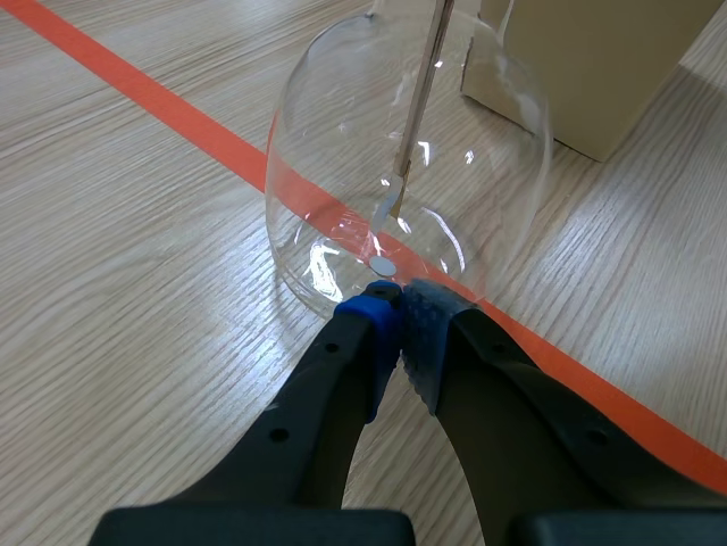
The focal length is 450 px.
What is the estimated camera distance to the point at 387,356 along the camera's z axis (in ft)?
0.384

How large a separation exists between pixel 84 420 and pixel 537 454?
0.139m

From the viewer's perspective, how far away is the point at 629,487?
0.057m

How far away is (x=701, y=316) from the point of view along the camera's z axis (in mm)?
198

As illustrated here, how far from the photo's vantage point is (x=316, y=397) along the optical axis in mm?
76

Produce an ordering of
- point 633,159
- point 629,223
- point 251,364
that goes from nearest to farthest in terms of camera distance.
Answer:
point 251,364 < point 629,223 < point 633,159

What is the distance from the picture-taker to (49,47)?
10.08 inches

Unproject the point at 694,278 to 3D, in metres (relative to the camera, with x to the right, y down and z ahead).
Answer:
(0.156, -0.002, 0.211)

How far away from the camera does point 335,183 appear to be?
0.208 metres

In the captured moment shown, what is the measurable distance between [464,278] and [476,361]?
0.100 m

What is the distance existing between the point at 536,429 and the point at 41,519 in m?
0.139

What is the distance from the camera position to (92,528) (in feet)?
0.413

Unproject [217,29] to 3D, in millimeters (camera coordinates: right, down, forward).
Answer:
(-97, -165, 288)

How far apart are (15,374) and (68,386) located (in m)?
0.018

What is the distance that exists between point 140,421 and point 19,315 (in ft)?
0.207

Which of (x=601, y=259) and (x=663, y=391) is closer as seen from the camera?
(x=663, y=391)

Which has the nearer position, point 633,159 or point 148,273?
point 148,273

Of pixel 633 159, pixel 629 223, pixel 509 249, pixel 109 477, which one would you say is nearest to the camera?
pixel 109 477

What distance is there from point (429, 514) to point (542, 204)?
0.161 meters

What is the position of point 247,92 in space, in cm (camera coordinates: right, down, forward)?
(-6.8, -10.8, 25.2)

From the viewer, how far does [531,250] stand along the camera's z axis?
8.25 inches

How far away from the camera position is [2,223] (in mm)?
182
